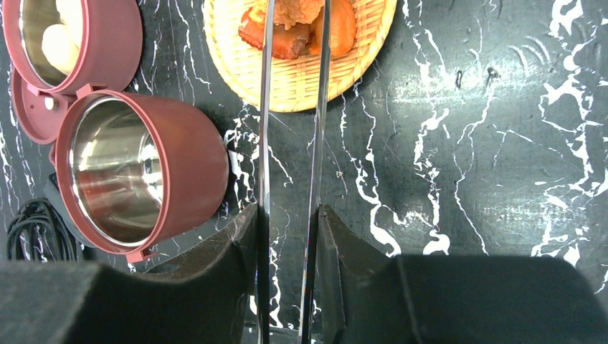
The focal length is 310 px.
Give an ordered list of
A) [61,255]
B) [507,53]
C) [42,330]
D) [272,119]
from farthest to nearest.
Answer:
[61,255]
[272,119]
[507,53]
[42,330]

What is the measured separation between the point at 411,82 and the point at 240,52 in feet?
0.52

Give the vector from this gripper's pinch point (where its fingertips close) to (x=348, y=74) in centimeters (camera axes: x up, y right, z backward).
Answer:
(9.7, 4.2, -9.5)

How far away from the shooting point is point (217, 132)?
12.20 inches

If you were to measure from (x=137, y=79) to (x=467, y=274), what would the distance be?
1.384 feet

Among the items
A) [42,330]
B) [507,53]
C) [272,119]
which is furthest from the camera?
[272,119]

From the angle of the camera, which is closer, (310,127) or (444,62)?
(444,62)

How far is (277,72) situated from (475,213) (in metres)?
0.20

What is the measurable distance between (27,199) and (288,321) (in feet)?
1.61

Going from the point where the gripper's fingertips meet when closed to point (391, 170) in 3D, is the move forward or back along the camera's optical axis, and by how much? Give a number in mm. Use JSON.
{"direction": "forward", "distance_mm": 115}

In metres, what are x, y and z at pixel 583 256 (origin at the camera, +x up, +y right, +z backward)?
(-0.058, 0.197, -0.217)

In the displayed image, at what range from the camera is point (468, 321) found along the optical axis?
30 mm

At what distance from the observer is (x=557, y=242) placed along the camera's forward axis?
0.22m

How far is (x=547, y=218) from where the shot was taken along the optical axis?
22.3 centimetres

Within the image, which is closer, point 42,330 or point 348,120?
point 42,330

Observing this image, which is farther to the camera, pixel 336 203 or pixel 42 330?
pixel 336 203

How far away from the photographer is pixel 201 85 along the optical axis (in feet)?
1.09

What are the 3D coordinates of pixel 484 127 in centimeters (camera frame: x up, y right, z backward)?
(3.6, 13.5, -23.2)

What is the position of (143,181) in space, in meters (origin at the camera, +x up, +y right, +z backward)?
(-0.008, -0.188, -0.363)

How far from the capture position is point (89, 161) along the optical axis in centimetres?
31.4

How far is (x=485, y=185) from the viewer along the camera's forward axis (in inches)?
9.31

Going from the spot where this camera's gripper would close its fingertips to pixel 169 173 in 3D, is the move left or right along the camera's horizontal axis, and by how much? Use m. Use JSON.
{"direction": "left", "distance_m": 0.097}

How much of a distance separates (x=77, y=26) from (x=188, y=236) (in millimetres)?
256

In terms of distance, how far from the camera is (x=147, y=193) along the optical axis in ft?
1.19

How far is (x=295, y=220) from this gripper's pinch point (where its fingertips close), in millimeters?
161

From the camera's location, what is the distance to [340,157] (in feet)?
0.92

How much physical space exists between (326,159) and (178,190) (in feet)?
0.43
